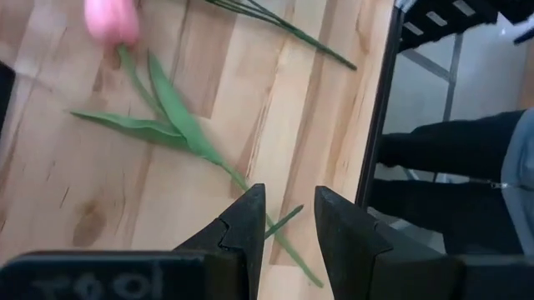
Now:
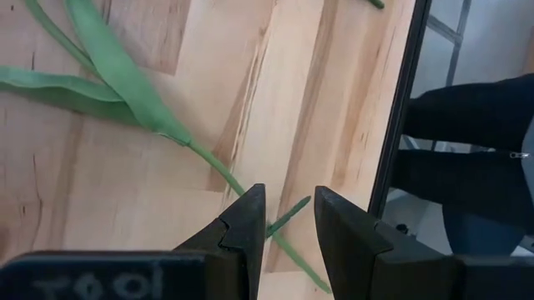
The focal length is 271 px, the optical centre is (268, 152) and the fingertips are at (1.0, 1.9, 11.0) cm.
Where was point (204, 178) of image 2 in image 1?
[228, 189]
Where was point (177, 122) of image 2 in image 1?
[213, 149]
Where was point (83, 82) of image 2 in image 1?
[158, 123]
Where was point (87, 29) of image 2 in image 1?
[163, 92]
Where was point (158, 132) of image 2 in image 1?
[202, 155]
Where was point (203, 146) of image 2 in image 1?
[228, 165]
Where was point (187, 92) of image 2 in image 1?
[218, 130]
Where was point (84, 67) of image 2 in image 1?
[158, 114]
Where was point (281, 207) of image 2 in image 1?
[282, 213]
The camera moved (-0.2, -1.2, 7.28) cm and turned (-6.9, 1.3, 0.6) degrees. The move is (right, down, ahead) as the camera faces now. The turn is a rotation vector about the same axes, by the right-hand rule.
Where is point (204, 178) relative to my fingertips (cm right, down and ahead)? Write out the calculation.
Match in image 1: (228, 189)
Lens distortion: small
With the camera's turn undone = (228, 189) rotated by (6.9, -1.3, -0.6) degrees = (222, 157)
Parallax in y = 157 - 178 = -21 px
Pixels from centre = 157 - 152 = 5 px
Depth = (focal length × move down - pixels from centre × move ahead) / parallax = (271 × (-1.2) - 5 × 7.28) / (-21) = (-325.2 - 36.4) / (-21) = -361.6 / (-21) = 17.2 cm
Right of the camera = (x - centre x) × depth / focal length = (204 - 268) × 17.2 / 271 = -4.1 cm
Down from the camera = (y - centre y) × depth / focal length = (178 - 152) × 17.2 / 271 = 1.7 cm
From the fingertips = (right, down, depth) - fingertips = (-4.1, 1.7, 17.2) - (1.0, 1.9, 11.0) = (-5.1, -0.2, 6.2) cm
Between the fingers? no
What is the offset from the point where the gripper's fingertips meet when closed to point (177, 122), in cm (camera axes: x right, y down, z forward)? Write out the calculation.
Match in image 1: (213, 149)
Lens distortion: small
With the camera's turn undone = (213, 149) rotated by (6.9, -1.3, -0.6) degrees = (206, 117)
Parallax in x = 206 - 177 = 29 px
Pixels from centre = 206 - 268 = -62 px
Depth = (focal length × move right - pixels from centre × move ahead) / parallax = (271 × (-0.2) - (-62) × 7.28) / 29 = (-54.2 - (-451.36)) / 29 = 397.16 / 29 = 13.7 cm
Right of the camera = (x - centre x) × depth / focal length = (177 - 268) × 13.7 / 271 = -4.6 cm
Down from the camera = (y - centre y) × depth / focal length = (122 - 152) × 13.7 / 271 = -1.5 cm
From the fingertips = (right, down, depth) - fingertips = (-4.6, -1.5, 13.7) - (1.0, 1.9, 11.0) = (-5.6, -3.4, 2.7) cm
Between the fingers? no
